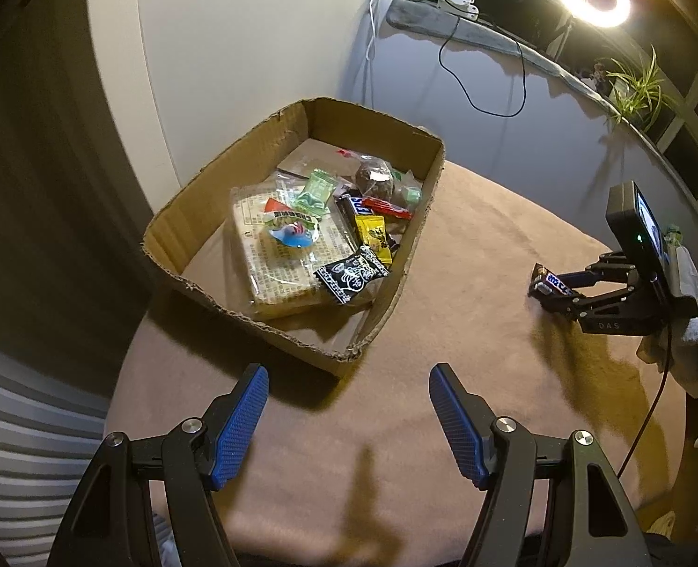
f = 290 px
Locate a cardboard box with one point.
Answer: column 401, row 262
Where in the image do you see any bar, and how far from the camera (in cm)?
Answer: column 549, row 282, 25 cm
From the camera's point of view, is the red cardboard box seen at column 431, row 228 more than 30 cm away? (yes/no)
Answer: I can't find the red cardboard box in this picture.
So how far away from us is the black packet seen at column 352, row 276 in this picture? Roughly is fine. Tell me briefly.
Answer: Measured from the camera, the black packet seen at column 352, row 276 is 19 cm away.
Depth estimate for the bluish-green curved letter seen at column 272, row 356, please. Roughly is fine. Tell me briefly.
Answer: There isn't a bluish-green curved letter in this view.
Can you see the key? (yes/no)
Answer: no
